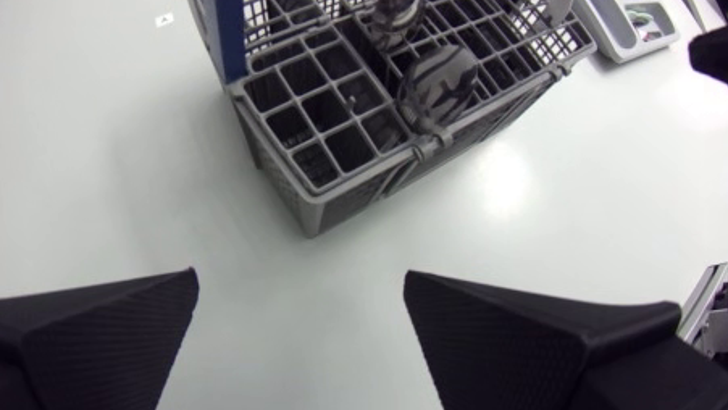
Q: Camera-to-surface at (4, 204) range?
A: That's 0.210 meters.
Q: Say which is more distant from the camera: the metal utensil at (397, 5) or the surface at (425, 305).
A: The farther one is the metal utensil at (397, 5).
Q: Estimate how far from the lens the surface at (518, 58) is.
A: It's 0.174 meters away.
